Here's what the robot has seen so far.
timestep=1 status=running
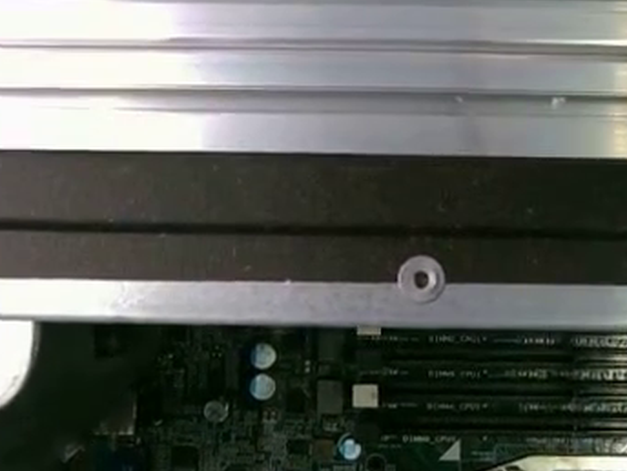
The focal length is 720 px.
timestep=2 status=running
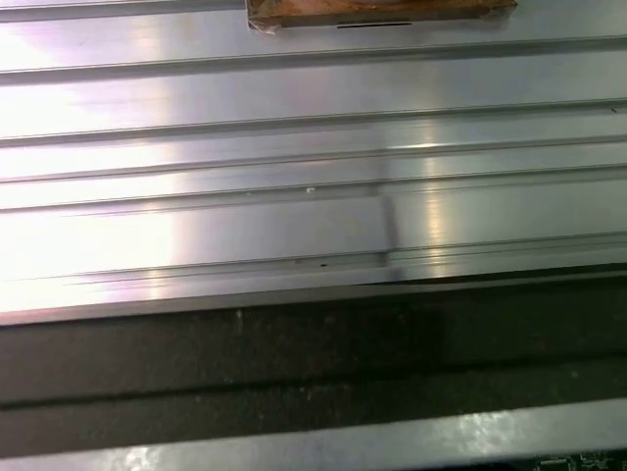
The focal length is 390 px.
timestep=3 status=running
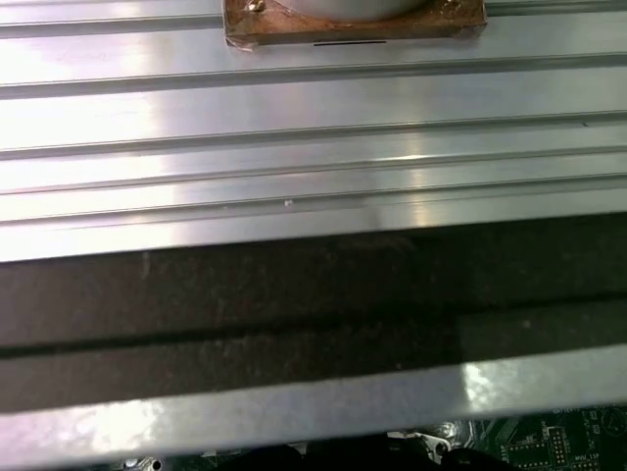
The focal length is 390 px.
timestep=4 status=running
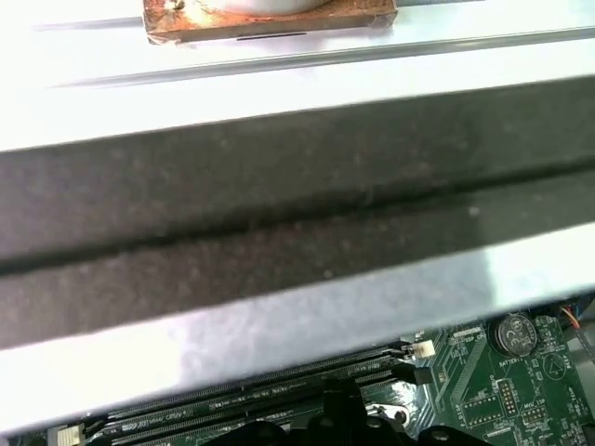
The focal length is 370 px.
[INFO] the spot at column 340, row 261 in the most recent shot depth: 2.8 cm
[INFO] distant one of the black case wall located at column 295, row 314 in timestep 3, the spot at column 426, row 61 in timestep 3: the spot at column 426, row 61 in timestep 3
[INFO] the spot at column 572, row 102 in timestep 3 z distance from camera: 24.0 cm
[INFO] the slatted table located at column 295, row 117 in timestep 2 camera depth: 22.7 cm
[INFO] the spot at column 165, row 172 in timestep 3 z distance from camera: 22.1 cm
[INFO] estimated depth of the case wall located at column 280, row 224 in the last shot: 2.7 cm
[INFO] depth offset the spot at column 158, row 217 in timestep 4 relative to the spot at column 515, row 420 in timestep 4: -14.9 cm
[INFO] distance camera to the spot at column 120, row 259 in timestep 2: 22.5 cm
